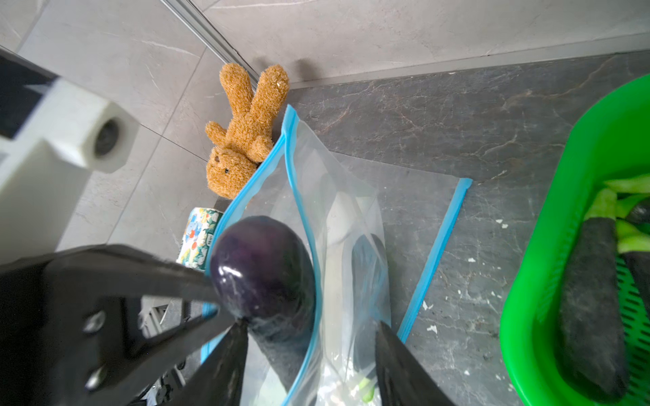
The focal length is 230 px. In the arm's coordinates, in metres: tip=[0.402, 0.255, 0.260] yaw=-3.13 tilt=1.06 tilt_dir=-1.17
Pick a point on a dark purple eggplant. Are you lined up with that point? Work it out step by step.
Dark purple eggplant: pixel (264, 270)
Where the gripper would land if lowered straight down: (425, 331)
Offset right in the picture ≈ -0.005 m
Offset up in the picture ≈ 0.019 m
Picture right, in the arm's axes = (cos(yaw), sin(yaw)) = (cos(-3.13), sin(-3.13)) = (-1.000, -0.012)
Picture up, in the arm's axes = (-sin(yaw), cos(yaw)) = (0.012, -1.000)
Move = offset right × picture right + offset up × picture up = -0.005 × (-1.000, -0.012) + 0.019 × (0.012, -1.000) = (0.005, -0.019) m
Target = tip + move = (0.402, 0.255) + (0.005, -0.019) = (0.407, 0.236) m
Distance to move = √(0.005² + (-0.019)²) = 0.01965 m
Lined up (within 0.02 m)? 0.01965 < 0.02, so yes
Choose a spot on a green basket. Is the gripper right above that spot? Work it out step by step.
Green basket: pixel (563, 210)
Where the gripper would land if lowered straight down: (425, 331)
Offset right in the picture ≈ 0.131 m
Offset up in the picture ≈ 0.077 m
Picture right, in the arm's axes = (cos(yaw), sin(yaw)) = (cos(-3.13), sin(-3.13)) = (-1.000, -0.012)
Picture up, in the arm's axes = (-sin(yaw), cos(yaw)) = (0.012, -1.000)
Move = offset right × picture right + offset up × picture up = 0.131 × (-1.000, -0.012) + 0.077 × (0.012, -1.000) = (-0.130, -0.079) m
Target = tip + move = (0.402, 0.255) + (-0.130, -0.079) = (0.272, 0.176) m
Distance to move = √((-0.130)² + (-0.079)²) = 0.152 m
Lined up (within 0.02 m)? 0.152 ≥ 0.02, so no
